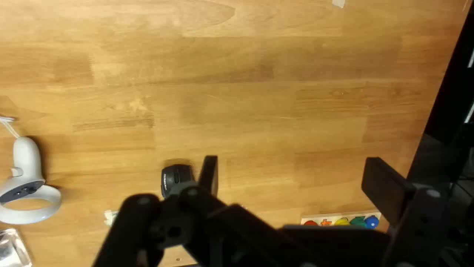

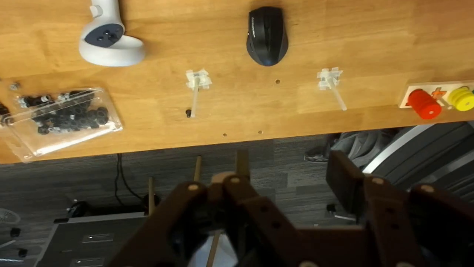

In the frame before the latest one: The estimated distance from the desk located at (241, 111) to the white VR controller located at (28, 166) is 367 mm.
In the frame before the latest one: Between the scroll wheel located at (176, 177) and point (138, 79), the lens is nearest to point (138, 79).
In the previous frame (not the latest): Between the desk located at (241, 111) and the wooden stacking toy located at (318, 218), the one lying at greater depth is the wooden stacking toy.
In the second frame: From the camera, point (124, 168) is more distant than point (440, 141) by 1120 mm.
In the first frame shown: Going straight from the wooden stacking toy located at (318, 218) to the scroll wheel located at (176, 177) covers 361 mm.
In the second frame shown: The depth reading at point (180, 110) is 570 mm.
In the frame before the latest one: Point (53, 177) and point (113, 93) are 202 mm apart.
